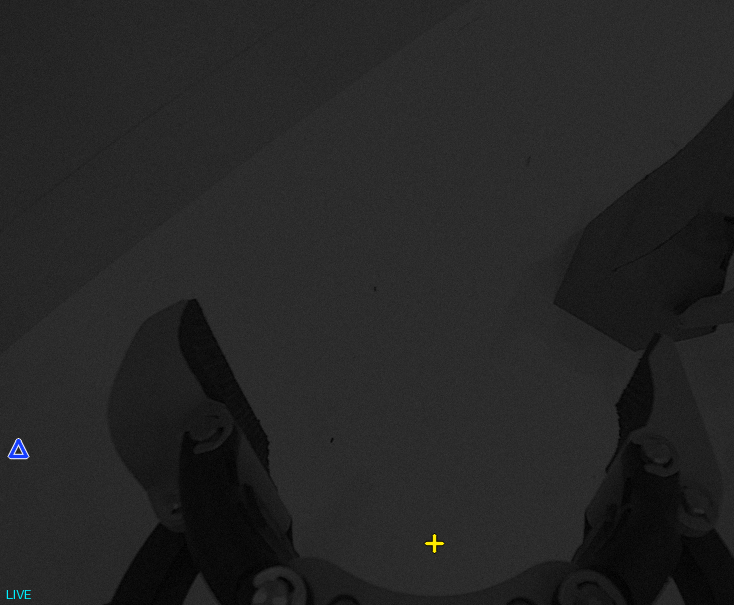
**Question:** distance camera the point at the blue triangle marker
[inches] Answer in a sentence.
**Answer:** It's roughly 11.0 inches from the lens.

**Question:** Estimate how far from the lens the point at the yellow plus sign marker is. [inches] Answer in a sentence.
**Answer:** It's roughly 10.8 inches from the lens.

